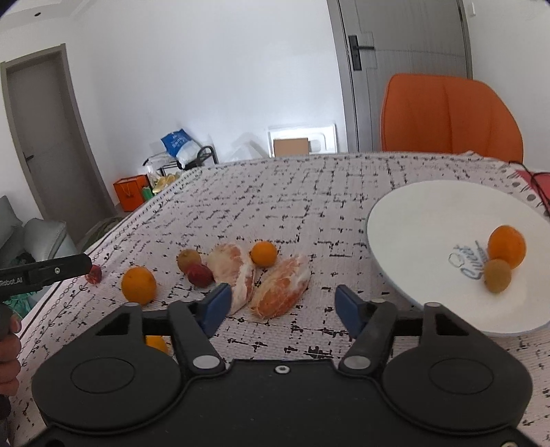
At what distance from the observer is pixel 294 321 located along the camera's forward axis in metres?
0.188

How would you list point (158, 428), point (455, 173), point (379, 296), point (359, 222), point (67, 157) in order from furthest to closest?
point (67, 157), point (455, 173), point (359, 222), point (379, 296), point (158, 428)

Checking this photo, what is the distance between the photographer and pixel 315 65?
139.3 cm

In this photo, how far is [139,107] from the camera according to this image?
1847 mm

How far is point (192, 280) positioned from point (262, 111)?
1.673 meters

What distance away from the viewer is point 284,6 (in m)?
1.188

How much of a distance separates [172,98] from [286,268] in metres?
2.075

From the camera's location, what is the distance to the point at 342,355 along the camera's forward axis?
15.5cm

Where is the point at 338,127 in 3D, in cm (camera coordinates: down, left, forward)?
(-65.8, -37.0, 159.2)

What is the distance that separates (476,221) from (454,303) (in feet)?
0.388

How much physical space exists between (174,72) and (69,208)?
1.658 m

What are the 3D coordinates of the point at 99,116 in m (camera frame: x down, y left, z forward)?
(-1.140, 1.874, 1.965)

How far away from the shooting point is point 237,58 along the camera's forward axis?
1475mm

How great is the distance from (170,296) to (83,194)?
8.887 ft

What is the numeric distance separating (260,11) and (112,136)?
184.6 centimetres

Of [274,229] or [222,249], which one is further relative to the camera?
[274,229]

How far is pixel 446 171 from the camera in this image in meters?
0.337

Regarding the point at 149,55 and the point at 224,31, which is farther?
the point at 149,55

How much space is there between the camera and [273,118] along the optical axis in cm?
167.7

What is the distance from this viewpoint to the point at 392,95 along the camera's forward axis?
57.6 cm

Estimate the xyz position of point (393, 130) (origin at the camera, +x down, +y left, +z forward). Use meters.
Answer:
(-0.244, -0.283, 0.577)

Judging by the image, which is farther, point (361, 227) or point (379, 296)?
point (361, 227)

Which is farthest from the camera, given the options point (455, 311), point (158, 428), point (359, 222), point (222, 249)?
point (359, 222)
